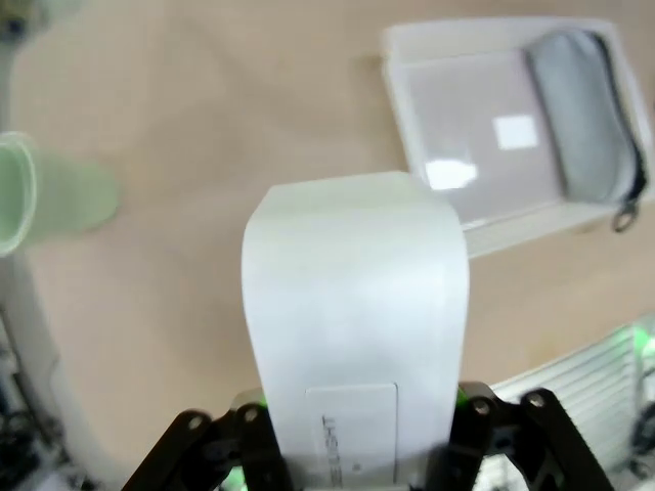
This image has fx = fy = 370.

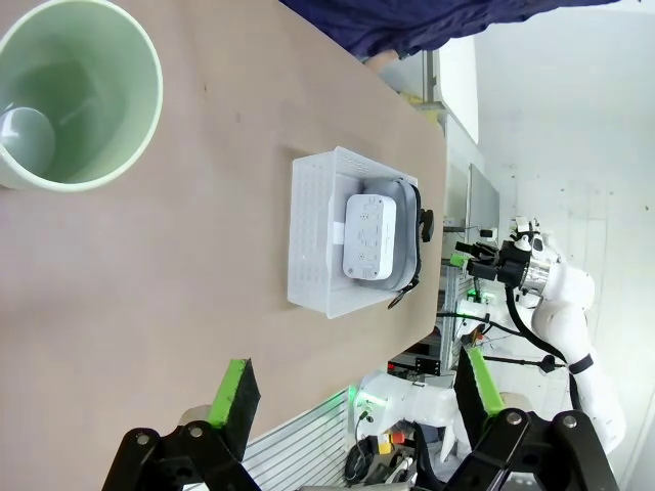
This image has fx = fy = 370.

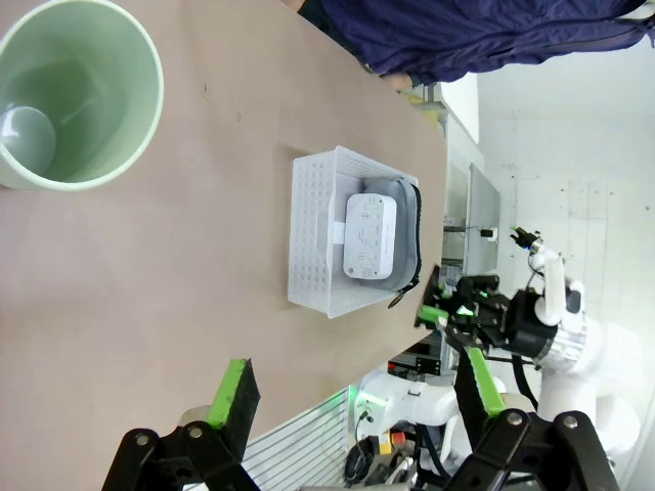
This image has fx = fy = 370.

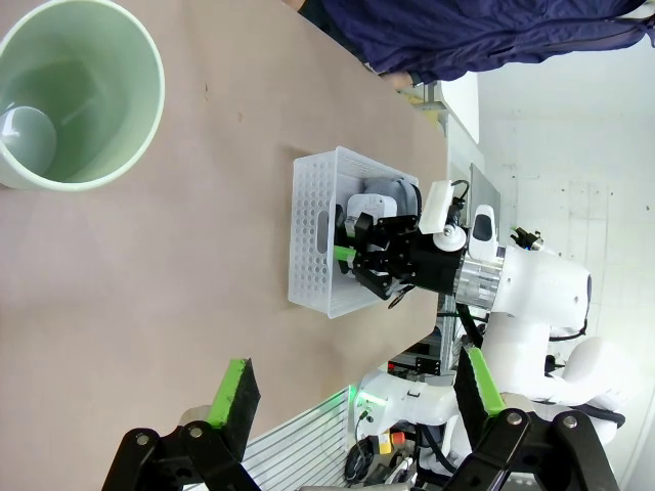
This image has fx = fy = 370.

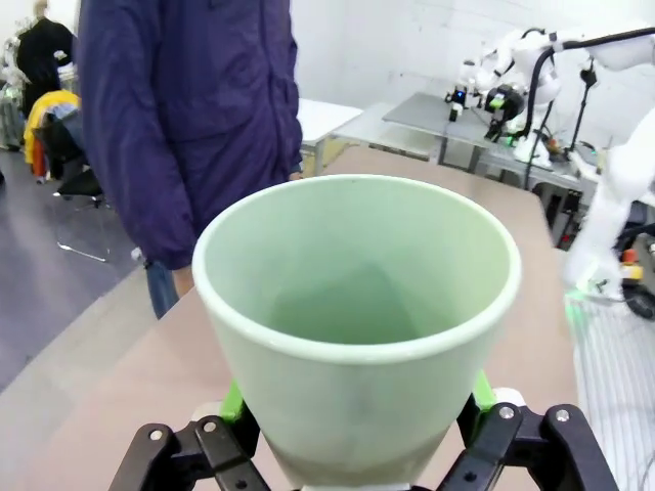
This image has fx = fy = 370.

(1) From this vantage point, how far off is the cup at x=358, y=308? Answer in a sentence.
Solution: It's about 14.4 cm away.
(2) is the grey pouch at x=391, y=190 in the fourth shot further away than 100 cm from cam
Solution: No.
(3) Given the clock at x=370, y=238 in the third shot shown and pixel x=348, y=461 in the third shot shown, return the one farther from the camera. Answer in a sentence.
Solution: Pixel x=348, y=461 in the third shot shown is further.
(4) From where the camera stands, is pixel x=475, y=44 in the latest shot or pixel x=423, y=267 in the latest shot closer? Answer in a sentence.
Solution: Pixel x=423, y=267 in the latest shot is the nearer one.
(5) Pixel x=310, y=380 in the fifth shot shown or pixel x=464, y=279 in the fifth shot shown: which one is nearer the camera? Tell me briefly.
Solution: Going with pixel x=310, y=380 in the fifth shot shown.
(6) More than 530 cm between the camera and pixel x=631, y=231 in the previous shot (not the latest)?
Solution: No.
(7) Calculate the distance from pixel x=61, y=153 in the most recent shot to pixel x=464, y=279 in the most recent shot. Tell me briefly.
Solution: 258.3 cm
